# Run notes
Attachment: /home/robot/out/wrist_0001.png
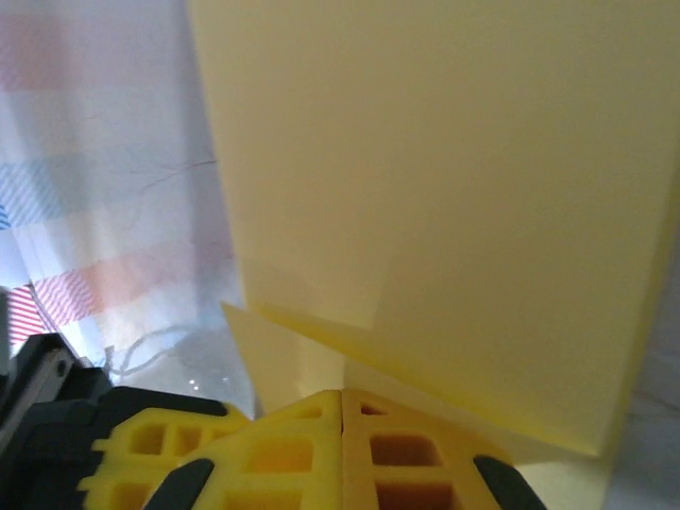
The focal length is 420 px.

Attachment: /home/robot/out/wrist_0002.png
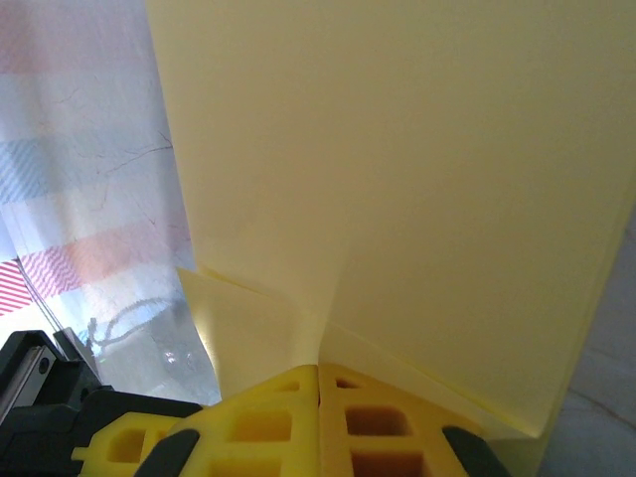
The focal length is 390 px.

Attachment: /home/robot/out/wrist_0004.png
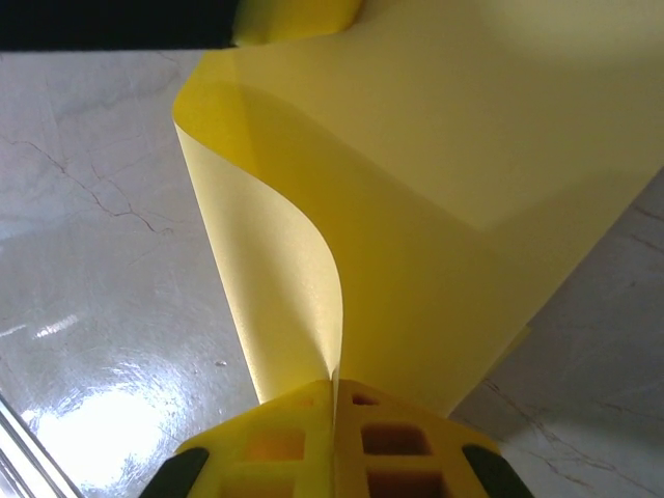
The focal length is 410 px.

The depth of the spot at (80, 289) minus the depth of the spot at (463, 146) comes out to 3.3 in.
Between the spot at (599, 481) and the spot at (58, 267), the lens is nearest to the spot at (599, 481).
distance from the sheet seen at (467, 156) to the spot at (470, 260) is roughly 0.8 in
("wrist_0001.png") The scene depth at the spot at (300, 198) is 3.7 in.
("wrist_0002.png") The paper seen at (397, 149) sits 2.3 in from the camera.
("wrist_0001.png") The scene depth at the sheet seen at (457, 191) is 2.6 in.
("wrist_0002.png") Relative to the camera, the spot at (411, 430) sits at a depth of 2.5 in.
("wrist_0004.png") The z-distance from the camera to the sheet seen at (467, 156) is 2.9 in.
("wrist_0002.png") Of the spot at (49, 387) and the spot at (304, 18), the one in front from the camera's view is the spot at (304, 18).
